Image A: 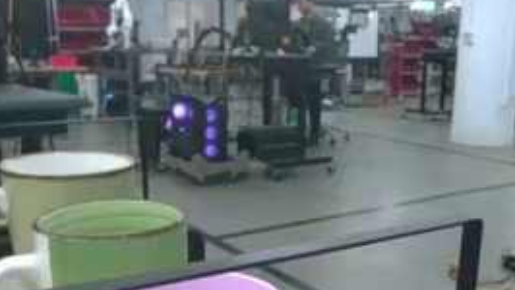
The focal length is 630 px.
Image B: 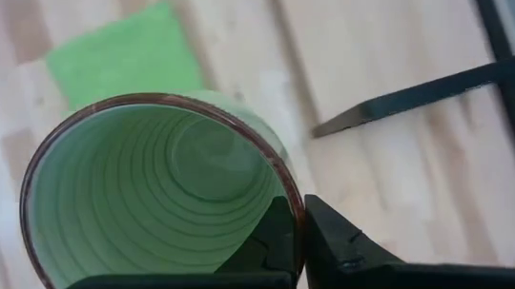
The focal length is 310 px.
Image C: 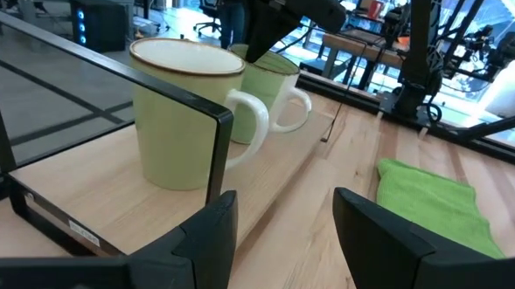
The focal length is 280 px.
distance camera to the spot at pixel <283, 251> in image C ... 1.0 ft
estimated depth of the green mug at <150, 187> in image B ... 0.5 ft
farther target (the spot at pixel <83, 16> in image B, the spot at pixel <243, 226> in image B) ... The spot at pixel <83, 16> in image B
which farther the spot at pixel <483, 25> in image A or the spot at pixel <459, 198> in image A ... The spot at pixel <483, 25> in image A
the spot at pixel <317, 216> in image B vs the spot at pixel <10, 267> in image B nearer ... The spot at pixel <317, 216> in image B
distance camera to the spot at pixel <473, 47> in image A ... 16.9 ft
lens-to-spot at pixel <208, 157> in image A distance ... 15.4 ft
